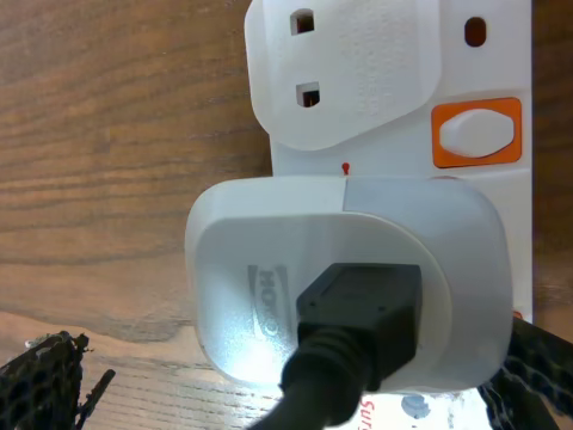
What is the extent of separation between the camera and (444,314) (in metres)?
0.070

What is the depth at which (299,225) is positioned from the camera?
76mm

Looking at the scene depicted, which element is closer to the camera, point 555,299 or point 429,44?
point 429,44

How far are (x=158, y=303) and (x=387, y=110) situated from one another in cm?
12.1

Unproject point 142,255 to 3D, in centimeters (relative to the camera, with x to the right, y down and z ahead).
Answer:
(-6.1, 1.7, 16.0)

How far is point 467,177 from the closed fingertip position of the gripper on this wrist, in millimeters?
67

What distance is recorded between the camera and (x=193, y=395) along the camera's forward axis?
16.4 cm

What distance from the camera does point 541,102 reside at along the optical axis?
0.365ft

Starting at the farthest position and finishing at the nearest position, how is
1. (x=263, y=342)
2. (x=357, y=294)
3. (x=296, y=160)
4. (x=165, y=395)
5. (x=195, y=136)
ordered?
1. (x=165, y=395)
2. (x=195, y=136)
3. (x=296, y=160)
4. (x=263, y=342)
5. (x=357, y=294)

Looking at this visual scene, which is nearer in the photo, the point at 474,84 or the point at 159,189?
the point at 474,84

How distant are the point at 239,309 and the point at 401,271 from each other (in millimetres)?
36

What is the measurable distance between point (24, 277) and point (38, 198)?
0.043 m

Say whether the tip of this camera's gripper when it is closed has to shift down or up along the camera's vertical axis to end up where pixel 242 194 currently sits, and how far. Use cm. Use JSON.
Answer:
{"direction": "up", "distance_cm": 3.9}

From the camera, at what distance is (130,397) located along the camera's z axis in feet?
0.574

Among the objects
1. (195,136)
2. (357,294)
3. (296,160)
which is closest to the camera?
(357,294)

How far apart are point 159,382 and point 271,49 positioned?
146mm

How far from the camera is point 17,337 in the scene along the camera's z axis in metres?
0.192

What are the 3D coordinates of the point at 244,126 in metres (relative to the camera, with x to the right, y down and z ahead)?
(-0.015, -0.032, 0.138)

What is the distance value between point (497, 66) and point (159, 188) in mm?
119

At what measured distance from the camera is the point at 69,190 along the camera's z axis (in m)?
0.165

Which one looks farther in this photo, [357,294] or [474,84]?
[474,84]

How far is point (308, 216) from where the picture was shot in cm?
7.5

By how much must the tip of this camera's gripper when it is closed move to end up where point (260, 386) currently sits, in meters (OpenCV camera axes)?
(0.001, 0.006, -0.003)

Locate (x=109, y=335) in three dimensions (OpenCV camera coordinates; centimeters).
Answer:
(-8.2, 5.5, 17.3)

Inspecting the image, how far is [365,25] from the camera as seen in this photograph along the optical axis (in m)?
0.094

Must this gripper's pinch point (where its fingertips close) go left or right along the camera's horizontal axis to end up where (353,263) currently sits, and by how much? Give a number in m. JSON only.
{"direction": "right", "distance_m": 0.019}

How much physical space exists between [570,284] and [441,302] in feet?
0.237
